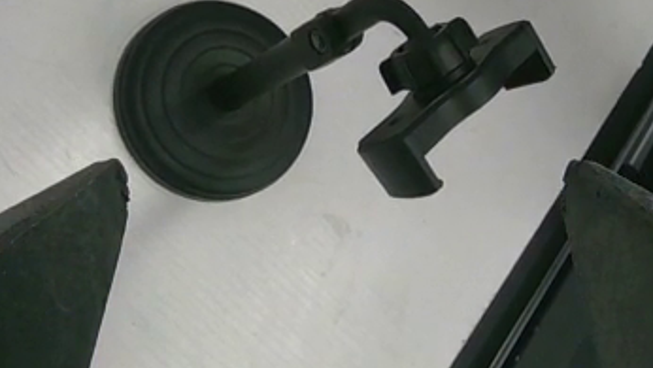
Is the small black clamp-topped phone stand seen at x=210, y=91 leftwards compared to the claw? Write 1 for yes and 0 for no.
1
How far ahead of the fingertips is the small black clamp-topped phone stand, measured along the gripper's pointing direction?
Approximately 172 mm.
